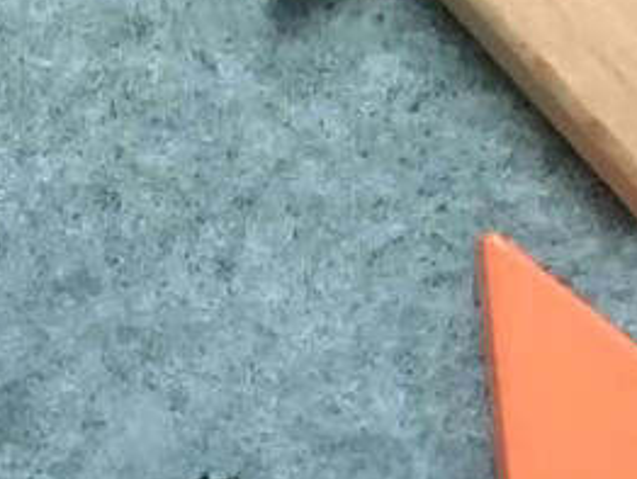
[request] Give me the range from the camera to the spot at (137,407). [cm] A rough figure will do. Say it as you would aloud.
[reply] thirteen centimetres
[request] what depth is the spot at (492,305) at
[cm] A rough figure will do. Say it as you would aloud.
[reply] twelve centimetres
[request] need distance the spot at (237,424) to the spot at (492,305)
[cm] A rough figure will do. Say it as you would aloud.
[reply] three centimetres
